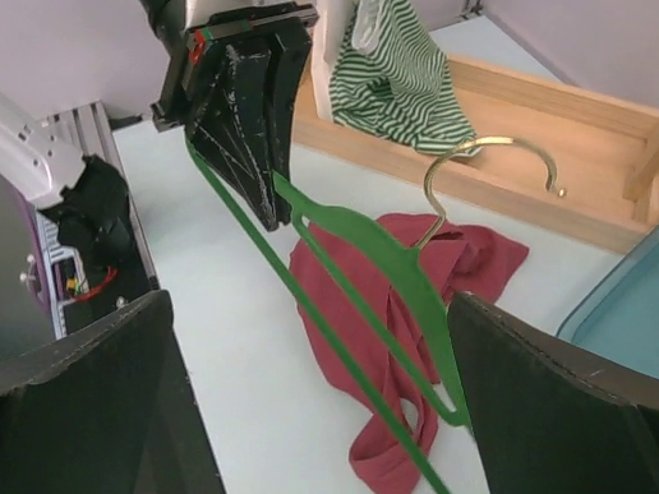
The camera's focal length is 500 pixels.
distance from camera to the green-and-white striped garment near (391, 69) (inches)? Round it. Tell me briefly.
Answer:
Estimated at 22 inches.
What's the camera depth reading for the point at (79, 215) (inches)? Round it. Answer in a sentence.
Answer:
The camera is 21 inches from the point at (79, 215).
what depth is the point at (261, 156) at
In inches, please. Round it. Tell me briefly.
Answer:
Roughly 12 inches.
Estimate the camera's range to the point at (528, 428). In inches, please. Round it. Tell me briefly.
Answer:
4 inches from the camera.
Depth check: which is nearer the camera, the point at (505, 21) or the point at (551, 217)? Answer in a sentence.
Answer:
It's the point at (551, 217).
Which is at a greater distance from the camera, the point at (626, 49) or the point at (579, 281)? Answer in a sentence.
Answer:
The point at (626, 49), it's more distant.
